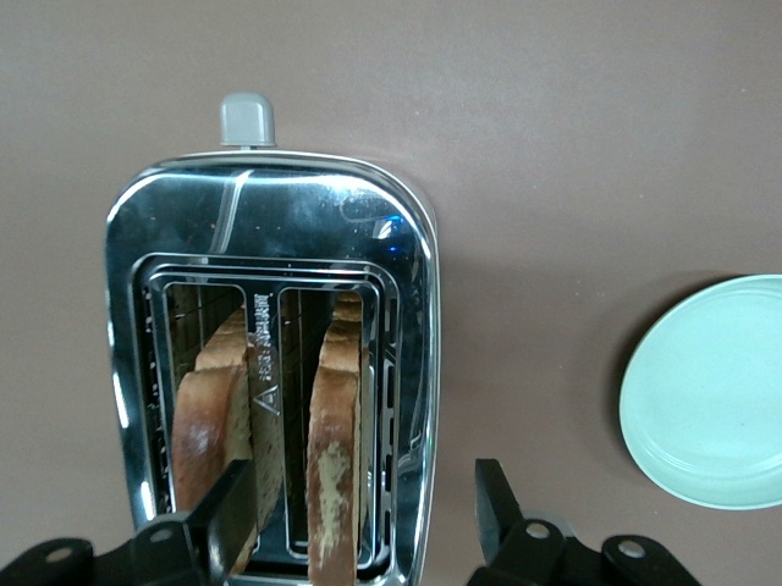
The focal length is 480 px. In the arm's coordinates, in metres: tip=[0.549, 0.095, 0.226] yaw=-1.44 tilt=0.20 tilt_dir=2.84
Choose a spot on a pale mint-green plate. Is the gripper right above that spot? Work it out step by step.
Pale mint-green plate: at (701, 385)
Spot straight below the gripper: (381, 405)
Error right in the picture ≈ 0.241 m
Error up in the picture ≈ -0.070 m (measured parallel to the ground, though from here the point appears above the landing spot)
Picture right, in the arm's axes = (cos(yaw), sin(yaw)) = (cos(-1.44), sin(-1.44)) = (0.130, -0.991)
Picture up, in the arm's axes = (-sin(yaw), cos(yaw)) = (0.991, 0.130)
Move = error right × picture right + error up × picture up = 0.241 × (0.130, -0.991) + (-0.070) × (0.991, 0.130) = (-0.038, -0.248) m
New position = tip + move = (0.549, 0.095) + (-0.038, -0.248) = (0.511, -0.153) m
Distance to move = √((-0.038)² + (-0.248)²) = 0.251 m
Lined up (within 0.02 m)? 0.251 ≥ 0.02, so no
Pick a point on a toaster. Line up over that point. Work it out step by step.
Toaster: at (257, 228)
Spot straight below the gripper: (381, 405)
Error right in the picture ≈ -0.049 m
Error up in the picture ≈ 0.080 m
Picture right, in the arm's axes = (cos(yaw), sin(yaw)) = (cos(-1.44), sin(-1.44)) = (0.130, -0.991)
Picture up, in the arm's axes = (-sin(yaw), cos(yaw)) = (0.991, 0.130)
Move = error right × picture right + error up × picture up = -0.049 × (0.130, -0.991) + 0.080 × (0.991, 0.130) = (0.073, 0.059) m
New position = tip + move = (0.549, 0.095) + (0.073, 0.059) = (0.622, 0.154) m
Distance to move = √(0.073² + 0.059²) = 0.094 m
Lined up before moving (within 0.02 m)? 0.094 ≥ 0.02, so no
